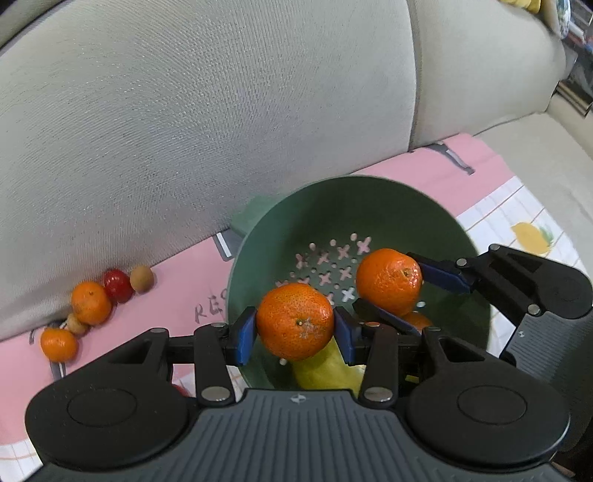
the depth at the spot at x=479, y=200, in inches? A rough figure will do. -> Roughly 12 inches from the viewpoint.
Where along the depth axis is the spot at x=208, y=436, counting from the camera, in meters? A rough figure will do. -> The camera is 0.05 meters from the spot at x=208, y=436.
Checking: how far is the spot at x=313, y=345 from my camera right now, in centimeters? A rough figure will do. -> Looks like 13 centimeters.
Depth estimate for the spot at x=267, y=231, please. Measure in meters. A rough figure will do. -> About 0.20 meters.
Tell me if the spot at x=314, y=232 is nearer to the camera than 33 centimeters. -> yes
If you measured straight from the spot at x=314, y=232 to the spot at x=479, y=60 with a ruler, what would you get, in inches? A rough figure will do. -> Roughly 17 inches.
